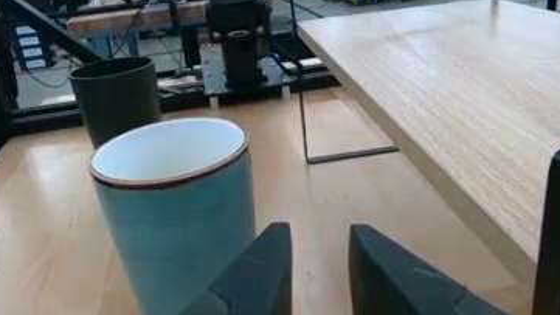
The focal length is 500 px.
<question>distance from camera to the surface at x=48, y=96?</question>
<answer>79.2 cm</answer>
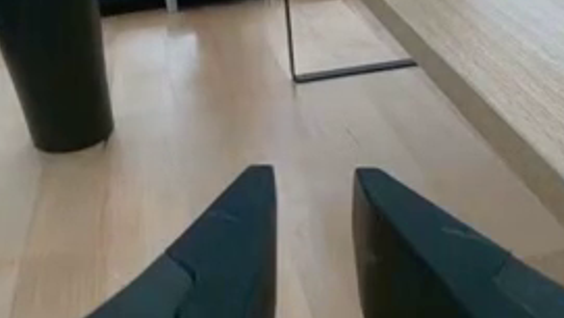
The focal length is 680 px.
<question>distance from camera to the surface at x=175, y=44?</question>
<answer>62.8 cm</answer>
